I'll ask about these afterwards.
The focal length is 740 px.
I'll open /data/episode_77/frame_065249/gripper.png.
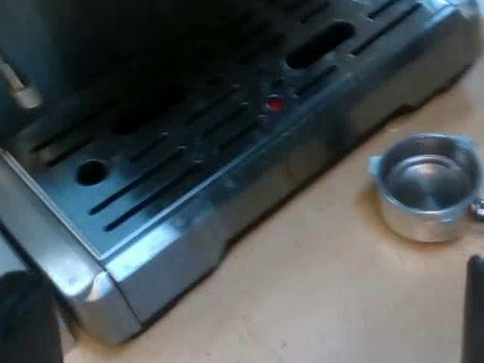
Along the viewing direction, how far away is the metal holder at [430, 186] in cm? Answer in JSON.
{"estimate_cm": 44.3}
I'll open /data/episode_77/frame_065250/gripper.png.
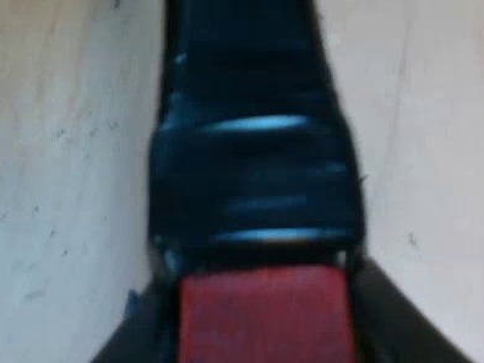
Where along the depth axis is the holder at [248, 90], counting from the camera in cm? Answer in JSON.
{"estimate_cm": 11.8}
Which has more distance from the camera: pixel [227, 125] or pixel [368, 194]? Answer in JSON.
{"estimate": "pixel [368, 194]"}
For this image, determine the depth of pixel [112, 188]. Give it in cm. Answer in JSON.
{"estimate_cm": 24.2}
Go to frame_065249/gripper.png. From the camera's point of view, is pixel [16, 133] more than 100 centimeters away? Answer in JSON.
{"estimate": false}
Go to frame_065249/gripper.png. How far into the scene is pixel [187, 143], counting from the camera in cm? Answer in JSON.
{"estimate_cm": 43.4}
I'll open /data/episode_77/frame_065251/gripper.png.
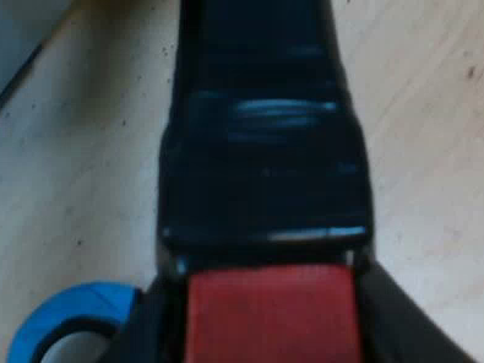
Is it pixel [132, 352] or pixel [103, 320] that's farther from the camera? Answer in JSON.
{"estimate": "pixel [103, 320]"}
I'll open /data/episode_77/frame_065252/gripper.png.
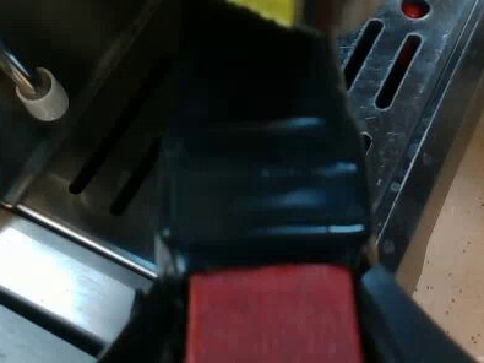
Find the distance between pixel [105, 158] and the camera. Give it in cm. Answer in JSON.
{"estimate_cm": 25.4}
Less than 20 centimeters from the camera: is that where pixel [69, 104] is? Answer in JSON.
{"estimate": false}
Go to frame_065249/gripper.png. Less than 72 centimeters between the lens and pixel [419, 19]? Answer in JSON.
{"estimate": true}
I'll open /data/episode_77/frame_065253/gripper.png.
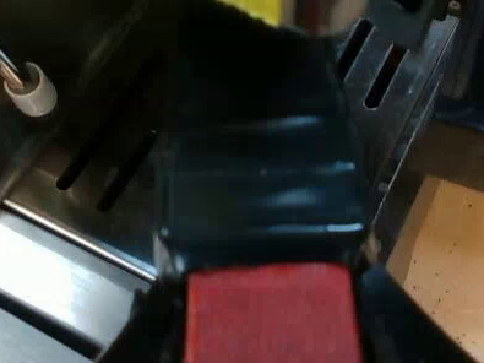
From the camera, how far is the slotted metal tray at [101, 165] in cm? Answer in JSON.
{"estimate_cm": 25.1}
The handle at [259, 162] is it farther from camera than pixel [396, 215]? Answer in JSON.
{"estimate": false}
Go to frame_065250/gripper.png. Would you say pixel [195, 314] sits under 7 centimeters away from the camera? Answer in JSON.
{"estimate": false}
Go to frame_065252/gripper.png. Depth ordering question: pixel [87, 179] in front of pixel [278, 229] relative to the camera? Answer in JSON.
{"estimate": false}
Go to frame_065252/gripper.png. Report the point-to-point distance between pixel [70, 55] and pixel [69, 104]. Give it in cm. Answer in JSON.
{"estimate_cm": 1.9}
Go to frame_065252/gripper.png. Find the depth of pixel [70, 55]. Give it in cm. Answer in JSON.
{"estimate_cm": 24.7}
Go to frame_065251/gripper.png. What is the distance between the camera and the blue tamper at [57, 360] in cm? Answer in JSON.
{"estimate_cm": 20.7}
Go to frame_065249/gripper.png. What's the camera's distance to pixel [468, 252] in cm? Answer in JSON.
{"estimate_cm": 43.7}
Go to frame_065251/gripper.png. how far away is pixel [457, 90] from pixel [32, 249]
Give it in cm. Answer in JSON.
{"estimate_cm": 15.2}
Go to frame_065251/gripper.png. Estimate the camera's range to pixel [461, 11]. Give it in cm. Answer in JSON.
{"estimate_cm": 26.9}
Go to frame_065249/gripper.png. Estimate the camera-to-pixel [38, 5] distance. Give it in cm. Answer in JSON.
{"estimate_cm": 40.9}
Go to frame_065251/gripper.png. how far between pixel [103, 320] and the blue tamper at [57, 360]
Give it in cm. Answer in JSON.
{"estimate_cm": 1.6}
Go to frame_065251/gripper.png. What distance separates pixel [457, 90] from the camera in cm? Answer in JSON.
{"estimate_cm": 26.0}
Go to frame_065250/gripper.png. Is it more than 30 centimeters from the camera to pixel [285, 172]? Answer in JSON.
{"estimate": false}
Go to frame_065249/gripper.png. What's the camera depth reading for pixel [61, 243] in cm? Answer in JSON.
{"estimate_cm": 39.9}
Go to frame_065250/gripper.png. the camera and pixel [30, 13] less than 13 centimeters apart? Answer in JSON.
{"estimate": false}
